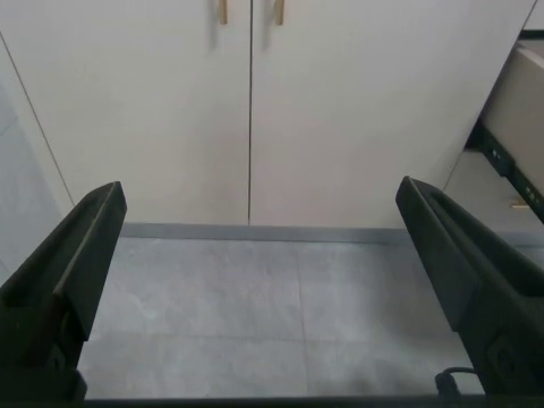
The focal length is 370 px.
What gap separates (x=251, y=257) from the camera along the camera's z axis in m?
0.956

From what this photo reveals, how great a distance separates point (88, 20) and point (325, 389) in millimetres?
771

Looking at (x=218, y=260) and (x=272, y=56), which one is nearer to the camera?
(x=272, y=56)

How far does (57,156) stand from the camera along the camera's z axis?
2.343 ft

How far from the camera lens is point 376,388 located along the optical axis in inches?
28.60

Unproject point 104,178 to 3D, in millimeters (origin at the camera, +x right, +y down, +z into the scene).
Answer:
(-362, -55, 759)

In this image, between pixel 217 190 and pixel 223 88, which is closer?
pixel 223 88

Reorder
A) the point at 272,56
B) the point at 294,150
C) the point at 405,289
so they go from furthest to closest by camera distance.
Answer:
the point at 405,289
the point at 294,150
the point at 272,56

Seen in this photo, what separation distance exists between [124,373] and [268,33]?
0.687 metres

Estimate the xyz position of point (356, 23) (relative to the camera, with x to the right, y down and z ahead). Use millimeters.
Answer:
(125, -271, 564)

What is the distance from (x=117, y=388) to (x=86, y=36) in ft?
2.105

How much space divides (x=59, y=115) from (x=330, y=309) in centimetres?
69.9

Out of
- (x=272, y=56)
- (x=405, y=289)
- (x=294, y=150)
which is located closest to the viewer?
(x=272, y=56)

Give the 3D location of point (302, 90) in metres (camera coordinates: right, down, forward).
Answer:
(0.049, -0.195, 0.637)

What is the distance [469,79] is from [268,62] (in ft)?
1.105

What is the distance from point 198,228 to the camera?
0.957 m

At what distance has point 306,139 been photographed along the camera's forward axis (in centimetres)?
71.2

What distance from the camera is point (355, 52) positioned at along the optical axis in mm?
595

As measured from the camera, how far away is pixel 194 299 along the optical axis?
33.43 inches

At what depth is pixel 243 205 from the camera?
83.6 centimetres

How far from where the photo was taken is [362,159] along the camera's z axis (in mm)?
750

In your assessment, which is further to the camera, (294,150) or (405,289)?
(405,289)

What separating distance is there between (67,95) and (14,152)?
152 millimetres
